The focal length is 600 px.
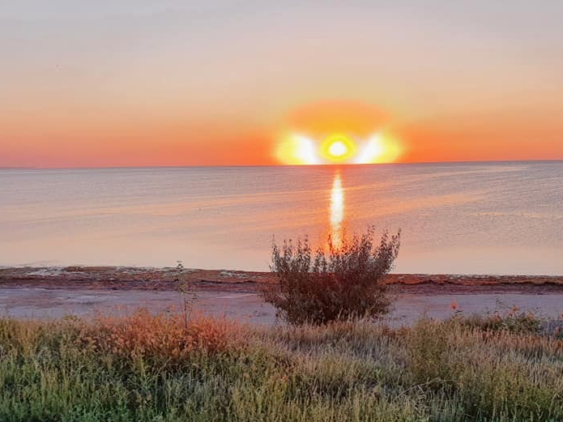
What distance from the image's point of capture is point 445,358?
5552 mm

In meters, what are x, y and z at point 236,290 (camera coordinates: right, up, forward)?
(-1.33, -2.39, 18.27)

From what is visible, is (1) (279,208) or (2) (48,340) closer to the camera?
(2) (48,340)

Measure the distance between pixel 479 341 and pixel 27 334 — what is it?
5.16 meters

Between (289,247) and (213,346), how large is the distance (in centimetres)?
551

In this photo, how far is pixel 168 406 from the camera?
15.0 feet

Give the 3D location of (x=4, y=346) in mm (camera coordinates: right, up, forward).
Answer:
(-2889, -1416, 6508)

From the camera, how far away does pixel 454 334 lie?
7110 mm

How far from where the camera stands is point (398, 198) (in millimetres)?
74641

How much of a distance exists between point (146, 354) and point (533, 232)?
36184 millimetres

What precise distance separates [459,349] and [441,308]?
8.16 m

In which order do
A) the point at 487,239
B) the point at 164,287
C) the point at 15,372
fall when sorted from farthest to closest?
the point at 487,239 > the point at 164,287 > the point at 15,372

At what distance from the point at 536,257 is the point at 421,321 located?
24.0m

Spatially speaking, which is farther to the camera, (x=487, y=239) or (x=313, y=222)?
(x=313, y=222)

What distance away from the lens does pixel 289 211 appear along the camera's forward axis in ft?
188

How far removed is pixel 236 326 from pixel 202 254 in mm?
23925

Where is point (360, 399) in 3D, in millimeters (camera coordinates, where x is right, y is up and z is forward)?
(625, -1486, 4711)

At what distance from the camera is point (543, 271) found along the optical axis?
24555 millimetres

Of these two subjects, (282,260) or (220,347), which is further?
(282,260)

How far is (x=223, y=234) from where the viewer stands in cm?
3898

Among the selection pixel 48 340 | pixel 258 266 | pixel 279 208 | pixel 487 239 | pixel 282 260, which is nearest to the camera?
pixel 48 340

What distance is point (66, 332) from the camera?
22.4 ft

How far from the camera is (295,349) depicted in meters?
7.03
